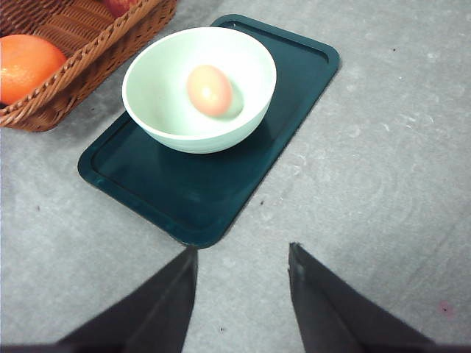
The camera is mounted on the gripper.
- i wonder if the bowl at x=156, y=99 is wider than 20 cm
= no
